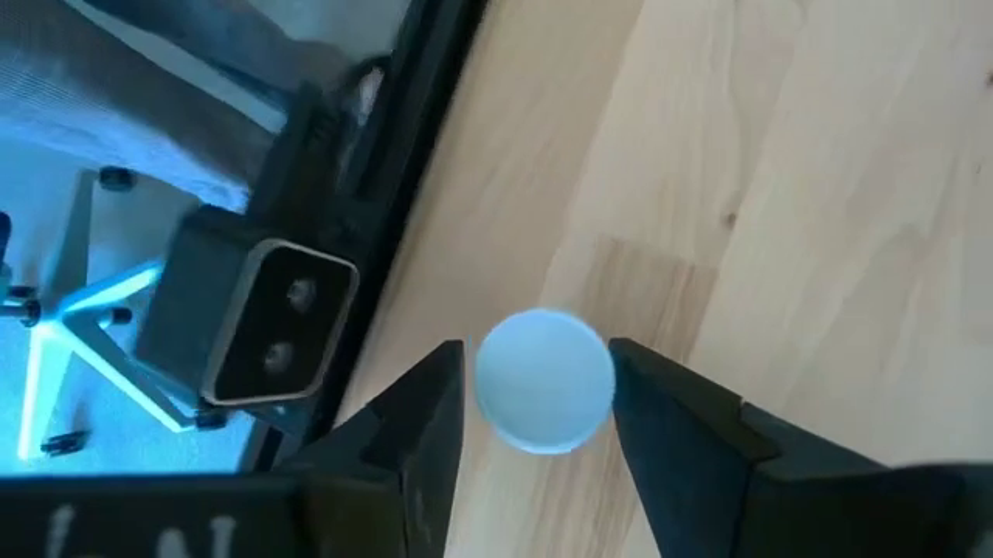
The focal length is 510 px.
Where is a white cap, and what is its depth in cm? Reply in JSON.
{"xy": [546, 382], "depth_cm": 9.3}
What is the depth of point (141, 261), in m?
1.133
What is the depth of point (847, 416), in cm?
13.4
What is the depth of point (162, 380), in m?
0.118
